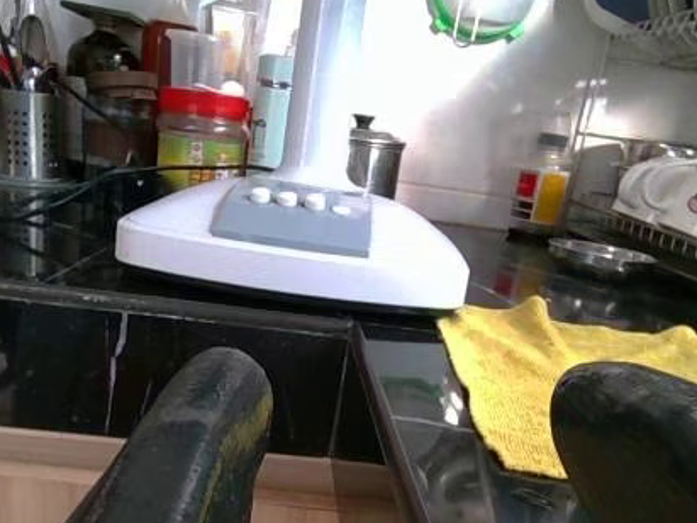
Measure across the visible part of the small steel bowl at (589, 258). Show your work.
Physical span ≈ 10.1 cm
Opposite edges: (550, 251), (646, 270)
Span in the image = √((646 − 550)² + (270 − 251)²) = 98 px
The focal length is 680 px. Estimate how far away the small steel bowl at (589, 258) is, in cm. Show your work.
Depth = focal length × physical span ÷ span in the image = 680 × 10.1 ÷ 98 = 70.1 cm
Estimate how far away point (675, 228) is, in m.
0.660
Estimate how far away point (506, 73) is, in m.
0.926
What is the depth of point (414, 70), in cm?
92.4
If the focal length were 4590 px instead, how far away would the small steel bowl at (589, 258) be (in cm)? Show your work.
Depth = focal length × physical span ÷ span in the image = 4590 × 10.1 ÷ 98 = 473.1 cm
